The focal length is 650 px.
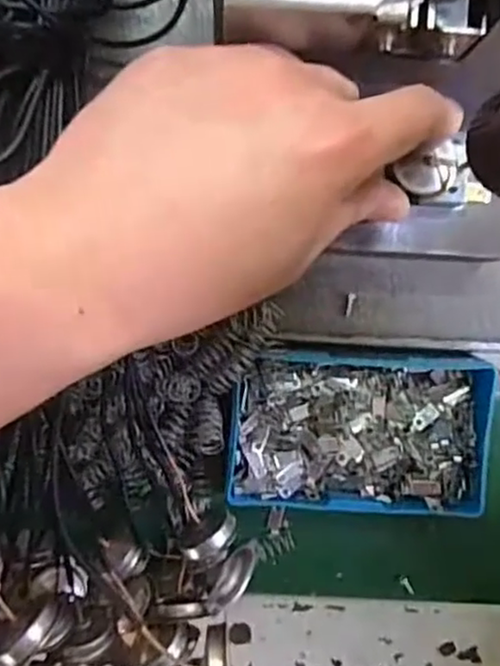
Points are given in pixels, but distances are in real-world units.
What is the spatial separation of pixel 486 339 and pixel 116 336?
0.585ft

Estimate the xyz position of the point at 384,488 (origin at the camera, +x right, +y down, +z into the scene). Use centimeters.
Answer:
(6.1, 7.1, 29.9)

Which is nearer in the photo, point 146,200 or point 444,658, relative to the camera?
point 146,200

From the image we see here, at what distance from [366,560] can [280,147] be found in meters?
0.220

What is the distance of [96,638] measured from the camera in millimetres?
266

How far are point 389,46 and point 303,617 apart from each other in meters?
0.254

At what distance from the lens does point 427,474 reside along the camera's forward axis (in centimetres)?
29.7

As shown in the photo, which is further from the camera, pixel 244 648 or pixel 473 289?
pixel 244 648

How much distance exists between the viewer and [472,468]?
29.7 centimetres

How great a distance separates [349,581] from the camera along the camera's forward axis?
0.316 m

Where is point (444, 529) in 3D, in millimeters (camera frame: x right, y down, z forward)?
(95, 96, 324)

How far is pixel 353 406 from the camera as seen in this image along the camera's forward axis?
0.300 meters

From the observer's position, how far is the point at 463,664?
1.054ft

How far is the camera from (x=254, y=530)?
0.315 meters

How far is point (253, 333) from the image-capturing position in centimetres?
26.8

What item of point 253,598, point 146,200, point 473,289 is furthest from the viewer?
point 253,598

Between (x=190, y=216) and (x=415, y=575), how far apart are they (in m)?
0.235

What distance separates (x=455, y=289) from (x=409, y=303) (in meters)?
0.020

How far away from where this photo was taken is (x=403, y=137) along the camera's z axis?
7.75 inches

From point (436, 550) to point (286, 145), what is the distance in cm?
23.1

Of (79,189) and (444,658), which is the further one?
(444,658)

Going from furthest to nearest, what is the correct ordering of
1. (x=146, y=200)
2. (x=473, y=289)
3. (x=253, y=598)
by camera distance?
(x=253, y=598), (x=473, y=289), (x=146, y=200)

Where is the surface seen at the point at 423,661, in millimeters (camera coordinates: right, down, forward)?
(84, 158, 320)
